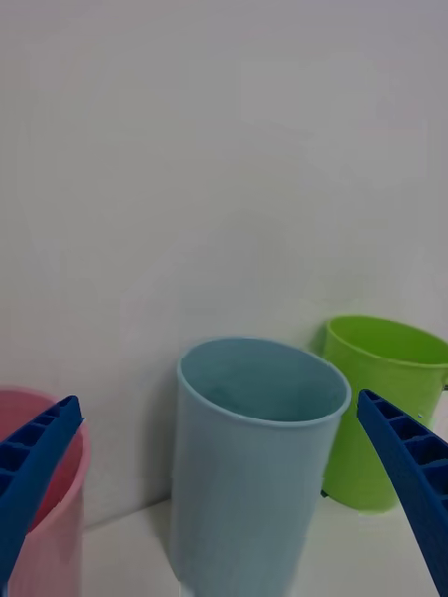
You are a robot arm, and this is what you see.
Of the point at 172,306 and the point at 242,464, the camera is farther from the point at 172,306.
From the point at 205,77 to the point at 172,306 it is 22.1 cm.
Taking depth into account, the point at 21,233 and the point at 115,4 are 19.3 cm apart.
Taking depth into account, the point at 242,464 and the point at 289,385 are 14.4 cm apart.
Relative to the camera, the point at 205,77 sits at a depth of 33.8 cm.
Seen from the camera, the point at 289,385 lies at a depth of 42.0 cm.
